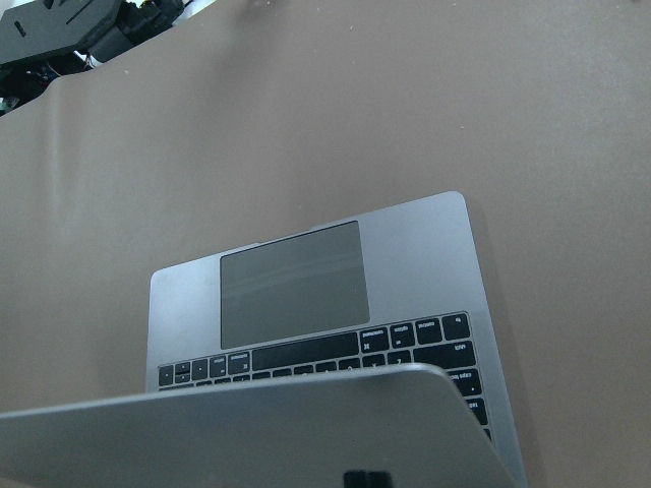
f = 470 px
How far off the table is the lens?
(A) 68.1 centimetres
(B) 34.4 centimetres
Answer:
(B)
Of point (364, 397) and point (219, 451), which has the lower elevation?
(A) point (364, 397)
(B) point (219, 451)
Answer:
(B)
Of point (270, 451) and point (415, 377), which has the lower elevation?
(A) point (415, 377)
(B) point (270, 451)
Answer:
(B)
